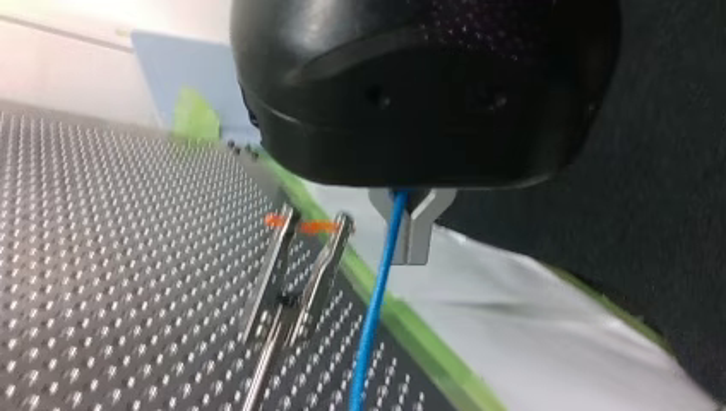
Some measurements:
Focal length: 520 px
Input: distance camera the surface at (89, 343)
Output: Close to 33.2 cm.
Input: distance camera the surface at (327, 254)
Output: Close to 21.6 cm.
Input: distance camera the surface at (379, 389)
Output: Close to 38.5 cm.
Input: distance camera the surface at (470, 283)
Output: Close to 66.1 cm.
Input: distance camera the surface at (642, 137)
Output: Close to 76.5 cm.
